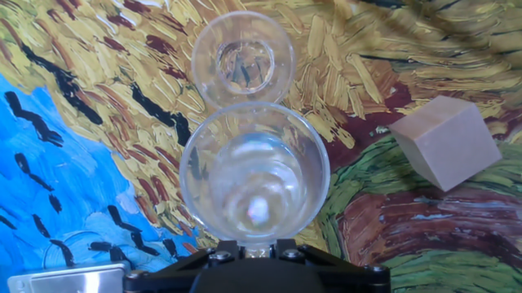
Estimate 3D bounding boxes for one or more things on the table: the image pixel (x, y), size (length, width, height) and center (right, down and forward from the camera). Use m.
wooden cube: [447, 141]; [0.063, 0.062, 0.059]; [0.167, -0.006, 0.348] m

